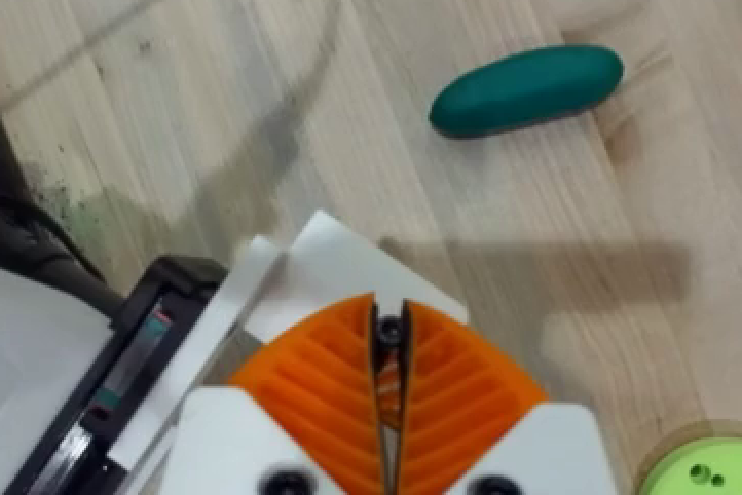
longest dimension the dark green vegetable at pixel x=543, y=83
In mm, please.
91mm

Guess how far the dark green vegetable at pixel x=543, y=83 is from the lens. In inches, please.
13.8in

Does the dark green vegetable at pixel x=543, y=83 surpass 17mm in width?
yes

